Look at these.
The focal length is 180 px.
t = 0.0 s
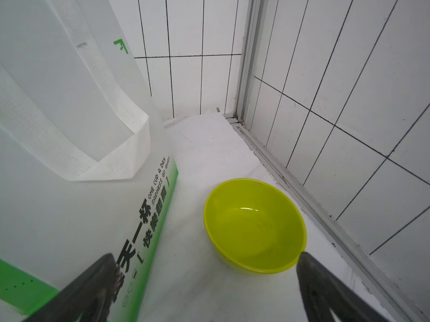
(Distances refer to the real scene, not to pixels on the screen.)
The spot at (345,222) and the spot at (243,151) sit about 21.2 centimetres from each other.
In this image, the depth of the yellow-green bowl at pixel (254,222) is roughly 25.2 centimetres.
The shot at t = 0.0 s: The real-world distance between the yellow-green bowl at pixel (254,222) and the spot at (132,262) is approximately 15.8 centimetres.
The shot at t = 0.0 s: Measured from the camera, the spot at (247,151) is 39.4 centimetres away.
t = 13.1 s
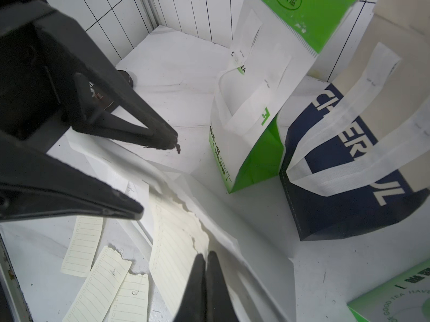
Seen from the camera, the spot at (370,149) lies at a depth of 17.0 centimetres.
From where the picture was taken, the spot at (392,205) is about 15.8 centimetres away.
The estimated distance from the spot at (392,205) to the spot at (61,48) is 24.8 centimetres.
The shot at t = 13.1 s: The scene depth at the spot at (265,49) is 18.3 centimetres.
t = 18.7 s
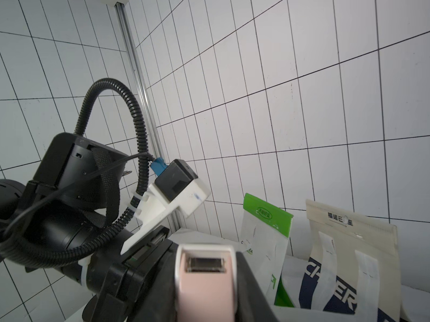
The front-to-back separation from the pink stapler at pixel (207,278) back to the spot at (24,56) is 42.0 centimetres.
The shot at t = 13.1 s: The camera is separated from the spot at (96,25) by 50.8 centimetres.
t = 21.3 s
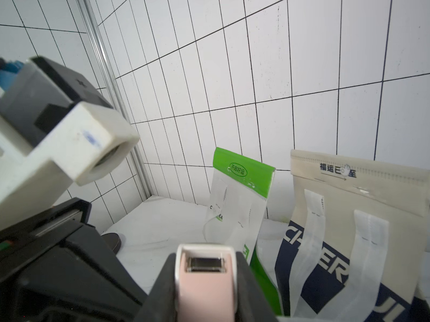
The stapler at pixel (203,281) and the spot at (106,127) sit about 7.4 centimetres from each other.
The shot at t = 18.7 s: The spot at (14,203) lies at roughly 16.4 centimetres from the camera.
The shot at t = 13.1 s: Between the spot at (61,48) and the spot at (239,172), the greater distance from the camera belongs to the spot at (239,172).
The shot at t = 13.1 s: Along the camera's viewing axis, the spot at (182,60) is 52.2 centimetres out.
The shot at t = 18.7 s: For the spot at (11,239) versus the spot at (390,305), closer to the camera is the spot at (11,239).
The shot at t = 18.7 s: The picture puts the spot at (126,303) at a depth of 14.3 centimetres.
